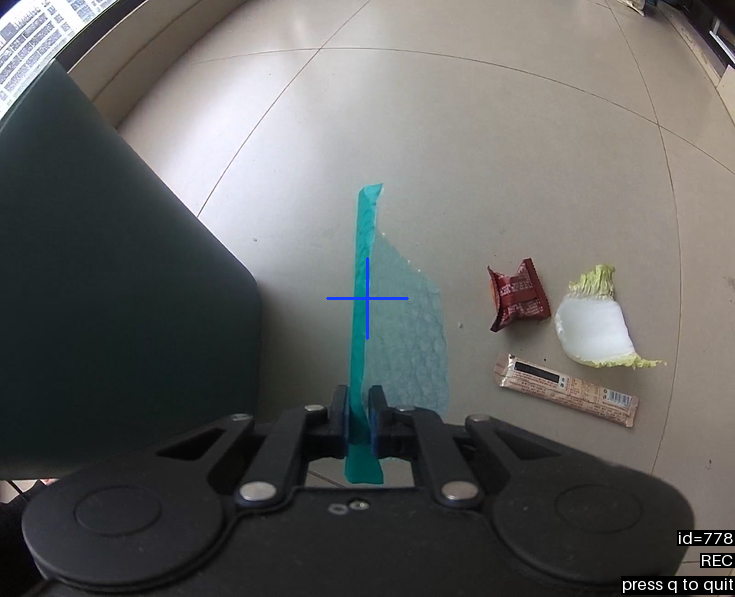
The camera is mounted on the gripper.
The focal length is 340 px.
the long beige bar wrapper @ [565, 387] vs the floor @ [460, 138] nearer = The long beige bar wrapper.
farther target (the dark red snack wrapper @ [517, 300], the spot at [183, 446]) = The dark red snack wrapper @ [517, 300].
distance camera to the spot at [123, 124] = 56.2 cm.
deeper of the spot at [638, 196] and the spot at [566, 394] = The spot at [638, 196].
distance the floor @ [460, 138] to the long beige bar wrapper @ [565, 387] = 30.2 cm.
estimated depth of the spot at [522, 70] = 39.1 cm.
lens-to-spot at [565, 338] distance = 25.4 cm.
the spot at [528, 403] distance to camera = 26.0 cm.
